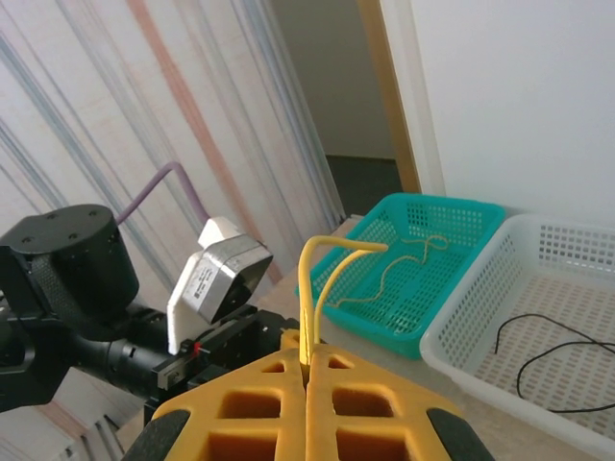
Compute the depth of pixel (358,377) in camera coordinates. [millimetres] 75 mm or so.
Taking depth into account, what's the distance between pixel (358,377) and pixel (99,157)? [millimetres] Estimated: 728 mm.
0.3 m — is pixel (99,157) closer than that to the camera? no
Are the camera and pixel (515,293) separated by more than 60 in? no
